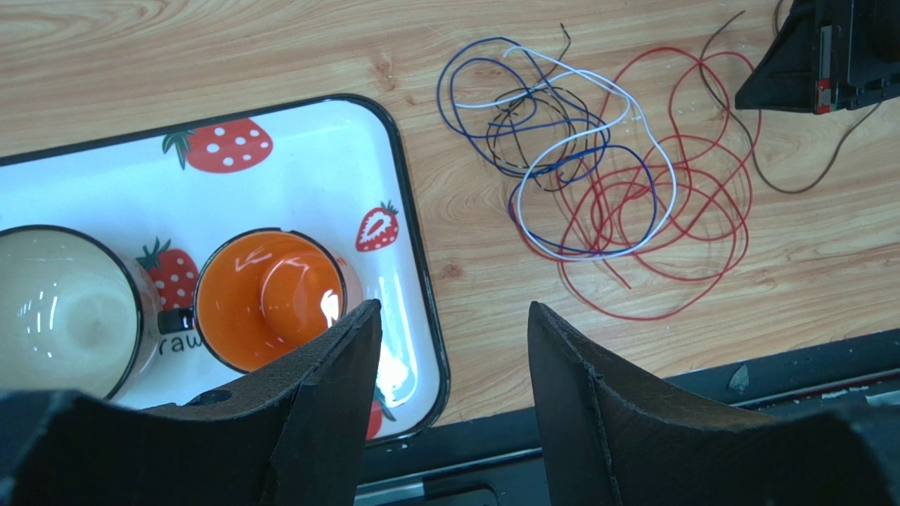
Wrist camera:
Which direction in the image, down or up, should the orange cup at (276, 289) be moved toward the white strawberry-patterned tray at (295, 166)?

up

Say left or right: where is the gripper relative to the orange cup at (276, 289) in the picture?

right

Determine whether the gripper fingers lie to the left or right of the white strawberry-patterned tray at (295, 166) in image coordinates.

right

